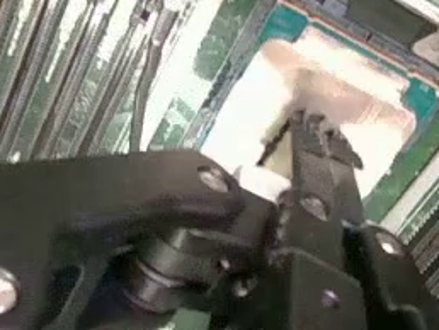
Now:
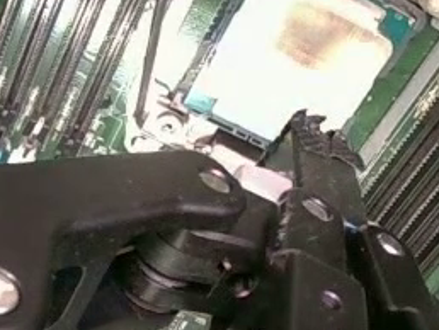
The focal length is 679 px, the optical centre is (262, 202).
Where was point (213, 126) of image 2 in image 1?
hidden
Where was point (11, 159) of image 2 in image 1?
out of view
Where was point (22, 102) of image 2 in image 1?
hidden
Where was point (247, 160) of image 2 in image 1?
hidden
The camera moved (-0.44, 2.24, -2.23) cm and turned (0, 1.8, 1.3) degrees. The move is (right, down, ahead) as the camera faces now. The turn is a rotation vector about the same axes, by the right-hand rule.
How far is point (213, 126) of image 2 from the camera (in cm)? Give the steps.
In image 1: hidden, so can't triangulate
Depth ≈ 20.2 cm
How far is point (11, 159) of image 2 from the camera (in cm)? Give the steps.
In image 1: out of view, so can't triangulate
Depth ≈ 19.1 cm
